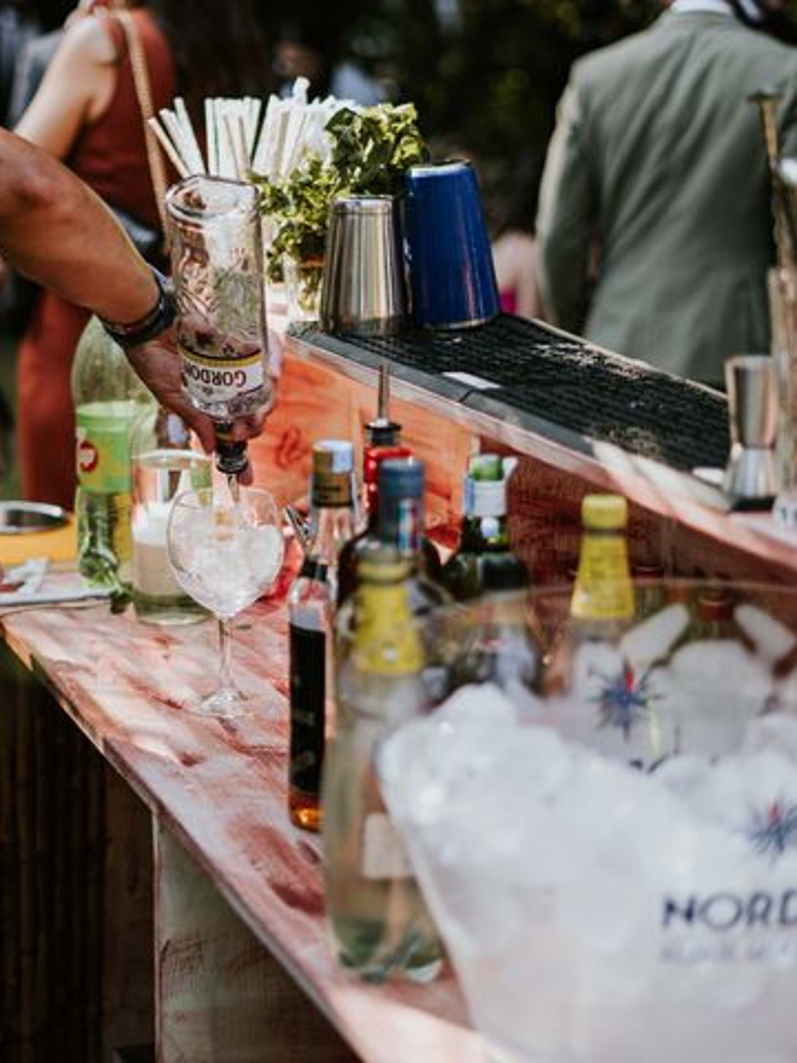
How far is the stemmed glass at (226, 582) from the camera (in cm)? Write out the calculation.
Edge pixels: (191, 488), (242, 713)
Actual span ≈ 27.8 cm
Span in pixels = √((242 - 191)² + (713 - 488)²) = 231 px
Focal length ≈ 1820 px
Depth = focal length · actual span / span in pixels = 1820 · 27.8 / 231 = 219.0 cm
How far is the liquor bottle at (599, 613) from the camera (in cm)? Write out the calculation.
Edge pixels: (587, 495), (622, 760)
Actual span ≈ 20.8 cm
Span in pixels = √((622 - 587)² + (760 - 495)²) = 267 px
Depth = focal length · actual span / span in pixels = 1820 · 20.8 / 267 = 141.8 cm
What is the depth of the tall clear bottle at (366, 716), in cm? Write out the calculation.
Edge pixels: (363, 548), (388, 980)
Actual span ≈ 33.4 cm
Span in pixels = √((388 - 363)² + (980 - 548)²) = 433 px
Depth = focal length · actual span / span in pixels = 1820 · 33.4 / 433 = 140.4 cm
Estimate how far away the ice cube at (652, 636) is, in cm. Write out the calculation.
Edge pixels: (625, 657), (690, 614)
Actual span ≈ 6.0 cm
Span in pixels = √((690 - 625)² + (657 - 614)²) = 78 px
Depth = focal length · actual span / span in pixels = 1820 · 6.0 / 78 = 140.0 cm
